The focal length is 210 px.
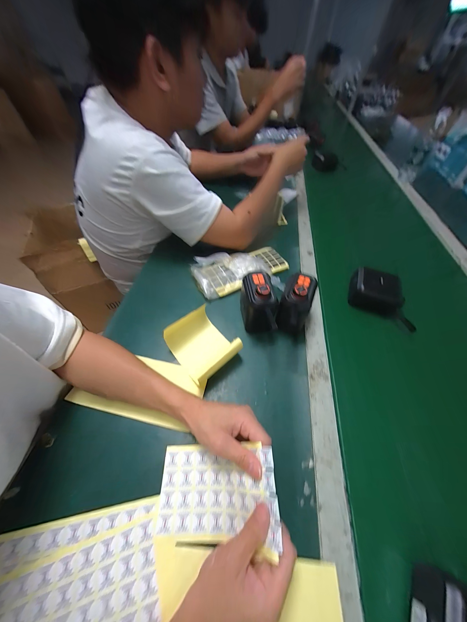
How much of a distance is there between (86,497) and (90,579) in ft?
0.24

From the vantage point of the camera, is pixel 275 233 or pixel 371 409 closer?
pixel 371 409

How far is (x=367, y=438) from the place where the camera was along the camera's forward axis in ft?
1.55

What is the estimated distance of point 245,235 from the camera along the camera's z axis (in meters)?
0.54

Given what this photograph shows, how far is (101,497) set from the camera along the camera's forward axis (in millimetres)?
267

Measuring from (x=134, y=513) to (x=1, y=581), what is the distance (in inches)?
5.35

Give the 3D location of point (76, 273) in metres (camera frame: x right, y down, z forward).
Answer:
(-0.712, -0.169, 0.945)

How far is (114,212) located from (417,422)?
821 millimetres

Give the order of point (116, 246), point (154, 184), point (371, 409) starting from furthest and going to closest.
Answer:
point (116, 246) → point (371, 409) → point (154, 184)

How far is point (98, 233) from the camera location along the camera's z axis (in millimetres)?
527

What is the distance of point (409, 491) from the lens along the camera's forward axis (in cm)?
40.3

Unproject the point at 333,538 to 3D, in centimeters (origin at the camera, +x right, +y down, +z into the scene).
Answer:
(12.1, 27.6, 25.2)

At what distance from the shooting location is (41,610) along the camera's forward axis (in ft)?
0.69

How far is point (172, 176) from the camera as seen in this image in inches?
16.61

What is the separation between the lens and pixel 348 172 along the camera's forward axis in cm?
97.9

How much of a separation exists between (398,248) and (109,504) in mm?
1116

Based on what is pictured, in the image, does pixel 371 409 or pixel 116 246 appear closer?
pixel 371 409

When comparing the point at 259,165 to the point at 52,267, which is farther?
the point at 52,267

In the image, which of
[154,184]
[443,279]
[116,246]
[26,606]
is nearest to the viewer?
[26,606]

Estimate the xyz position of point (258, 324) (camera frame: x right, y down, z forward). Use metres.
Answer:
(0.050, 0.028, 0.415)

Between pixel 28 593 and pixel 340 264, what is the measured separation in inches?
42.81

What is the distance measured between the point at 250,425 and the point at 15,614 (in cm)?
29.5

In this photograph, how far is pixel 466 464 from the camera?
398 mm
